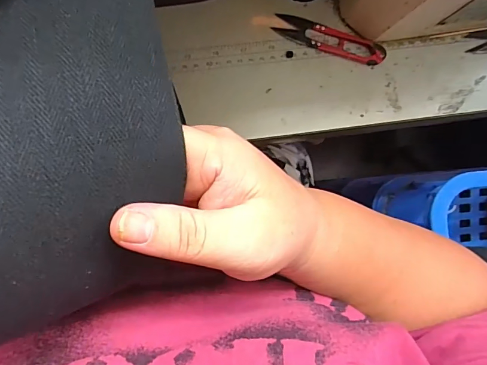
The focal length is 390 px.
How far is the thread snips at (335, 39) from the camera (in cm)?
35.3
